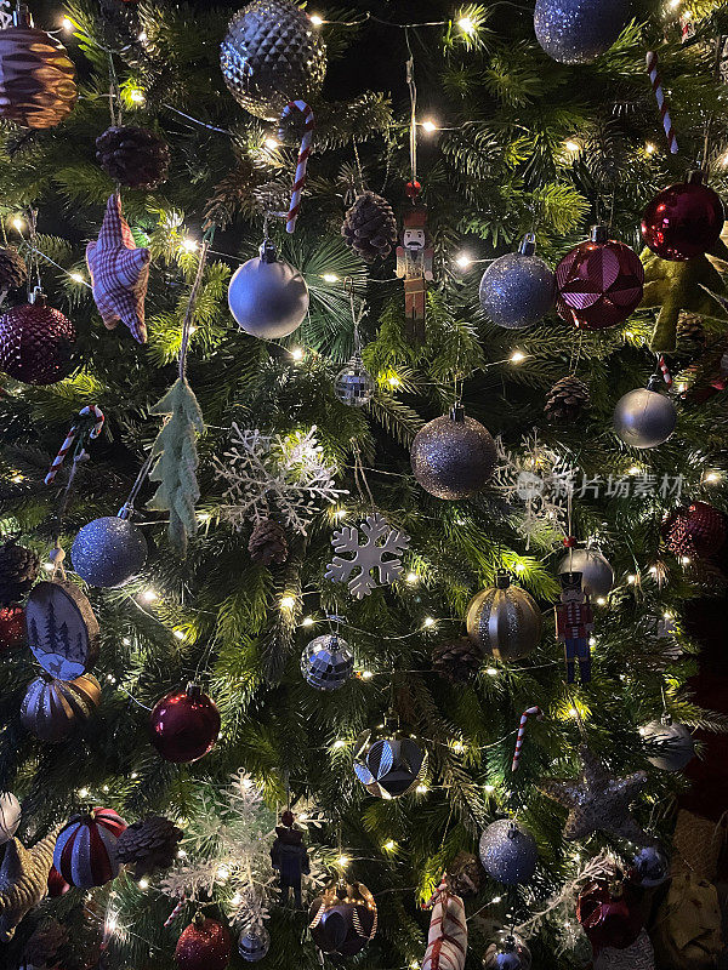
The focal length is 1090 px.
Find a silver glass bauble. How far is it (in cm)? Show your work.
Location: (268, 296)
Opposite edges: (263, 243), (276, 338)
Size in pixels = √((276 − 263)² + (338 − 243)²) = 96 px
True size ≈ 8.3 cm
Depth = focal length × true size ÷ size in pixels = 1090 × 8.3 ÷ 96 = 94.2 cm
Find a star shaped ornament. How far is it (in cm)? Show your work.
Location: (119, 273)
Opposite edges: (111, 197), (140, 342)
Size in pixels = √((140 − 111)² + (342 − 197)²) = 148 px
True size ≈ 12.9 cm
Depth = focal length × true size ÷ size in pixels = 1090 × 12.9 ÷ 148 = 95.0 cm
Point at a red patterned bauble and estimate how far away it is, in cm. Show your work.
Location: (598, 283)
Opposite edges: (580, 327), (616, 241)
Size in pixels = √((616 − 580)² + (327 − 241)²) = 93 px
True size ≈ 8.4 cm
Depth = focal length × true size ÷ size in pixels = 1090 × 8.4 ÷ 93 = 98.5 cm
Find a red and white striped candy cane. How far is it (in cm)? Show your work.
Location: (301, 159)
Opposite edges: (293, 232), (303, 101)
Size in pixels = √((303 − 293)² + (232 − 101)²) = 131 px
True size ≈ 11.0 cm
Depth = focal length × true size ÷ size in pixels = 1090 × 11.0 ÷ 131 = 91.5 cm
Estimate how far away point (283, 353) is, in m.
1.165
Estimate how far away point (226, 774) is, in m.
1.199
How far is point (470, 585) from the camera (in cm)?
117.3
